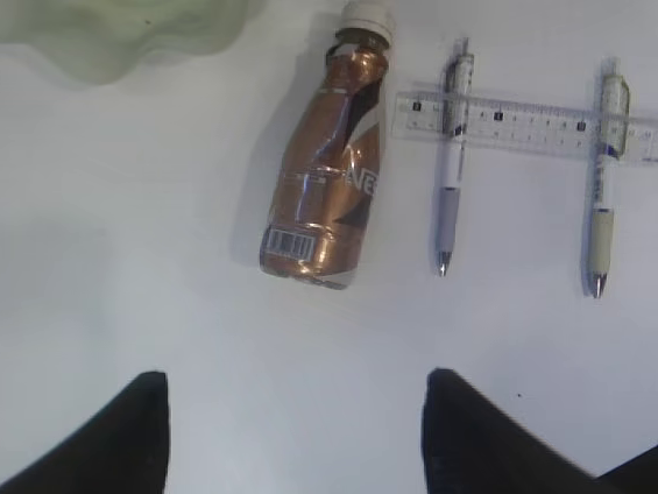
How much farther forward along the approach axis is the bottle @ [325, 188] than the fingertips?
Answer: 8.1 inches
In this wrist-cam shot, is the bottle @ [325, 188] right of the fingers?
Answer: yes
